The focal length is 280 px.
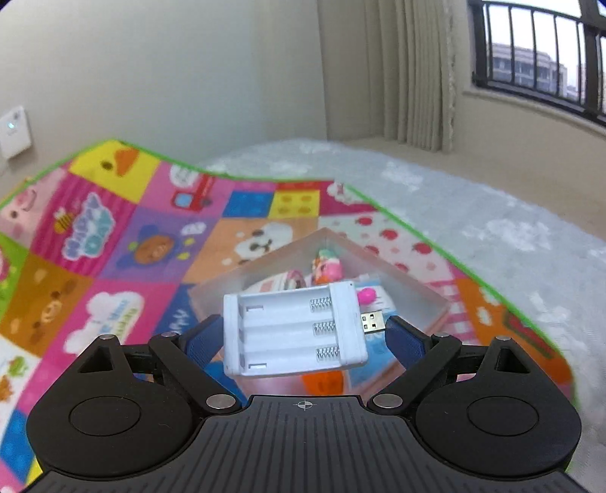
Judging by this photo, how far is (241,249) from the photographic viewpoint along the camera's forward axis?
1.515ft

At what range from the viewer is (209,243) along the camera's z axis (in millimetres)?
487

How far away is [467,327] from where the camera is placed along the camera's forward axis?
275 mm

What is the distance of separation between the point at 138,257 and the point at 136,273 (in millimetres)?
50

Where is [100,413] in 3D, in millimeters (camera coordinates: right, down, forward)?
(-49, 40, 45)

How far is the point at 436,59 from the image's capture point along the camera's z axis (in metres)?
1.15

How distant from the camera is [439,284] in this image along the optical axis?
0.34m

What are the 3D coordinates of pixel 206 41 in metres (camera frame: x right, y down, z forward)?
(-0.404, -0.862, 0.894)

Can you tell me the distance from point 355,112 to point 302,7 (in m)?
0.71

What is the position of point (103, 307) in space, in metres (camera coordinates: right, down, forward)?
(-0.319, 0.096, 0.357)

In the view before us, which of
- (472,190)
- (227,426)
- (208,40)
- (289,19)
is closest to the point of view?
(227,426)

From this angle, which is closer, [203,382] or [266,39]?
[203,382]

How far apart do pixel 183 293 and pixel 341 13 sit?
163.7 centimetres

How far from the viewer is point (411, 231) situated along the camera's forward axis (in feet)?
1.46

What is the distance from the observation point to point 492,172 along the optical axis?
1078 millimetres

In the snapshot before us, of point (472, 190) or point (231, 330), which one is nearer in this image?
point (231, 330)

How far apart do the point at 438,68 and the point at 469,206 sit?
3.770 feet

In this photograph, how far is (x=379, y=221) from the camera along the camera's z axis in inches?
19.04

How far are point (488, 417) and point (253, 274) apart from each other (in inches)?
11.65

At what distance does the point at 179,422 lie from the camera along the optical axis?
0.05m

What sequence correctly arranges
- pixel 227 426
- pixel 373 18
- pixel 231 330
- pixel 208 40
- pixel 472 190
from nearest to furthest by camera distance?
pixel 227 426
pixel 231 330
pixel 472 190
pixel 208 40
pixel 373 18

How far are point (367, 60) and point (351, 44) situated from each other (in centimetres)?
16.4

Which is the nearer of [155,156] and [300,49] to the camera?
[155,156]
